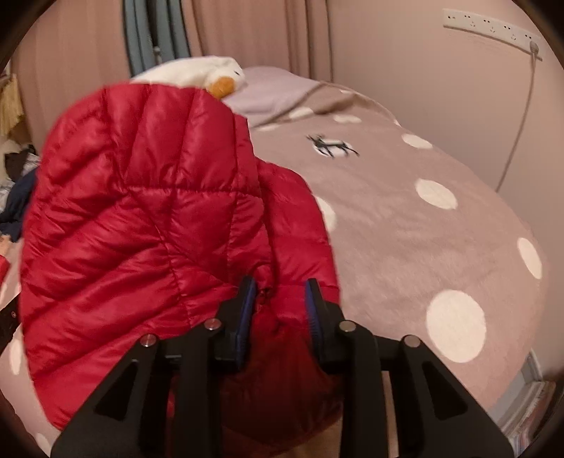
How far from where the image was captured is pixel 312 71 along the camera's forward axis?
3.810 feet

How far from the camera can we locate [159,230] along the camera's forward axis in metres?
0.11

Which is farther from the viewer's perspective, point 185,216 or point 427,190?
point 427,190

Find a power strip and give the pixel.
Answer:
[494, 31]

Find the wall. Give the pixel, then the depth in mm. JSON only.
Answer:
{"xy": [423, 88], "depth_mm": 615}

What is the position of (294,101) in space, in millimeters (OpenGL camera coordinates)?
(32, 343, -500)

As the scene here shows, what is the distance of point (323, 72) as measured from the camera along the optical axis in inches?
45.72

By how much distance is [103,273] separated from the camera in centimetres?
8.7

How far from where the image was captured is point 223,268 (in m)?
0.13

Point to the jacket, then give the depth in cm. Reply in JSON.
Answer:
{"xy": [140, 229], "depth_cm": 10.1}

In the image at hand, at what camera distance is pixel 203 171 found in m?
0.12

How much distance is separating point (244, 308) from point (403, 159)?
0.36m

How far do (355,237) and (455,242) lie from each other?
12.9 centimetres

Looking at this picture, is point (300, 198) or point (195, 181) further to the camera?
point (300, 198)

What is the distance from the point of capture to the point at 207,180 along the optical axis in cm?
11.7

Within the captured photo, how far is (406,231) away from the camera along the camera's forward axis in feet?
0.70

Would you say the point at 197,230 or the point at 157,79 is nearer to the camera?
the point at 197,230

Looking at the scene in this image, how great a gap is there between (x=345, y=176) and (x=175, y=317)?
0.896 feet

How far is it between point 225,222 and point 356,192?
19.9 cm

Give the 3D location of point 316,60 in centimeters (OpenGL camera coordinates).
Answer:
(22.1, 112.0, -109.0)
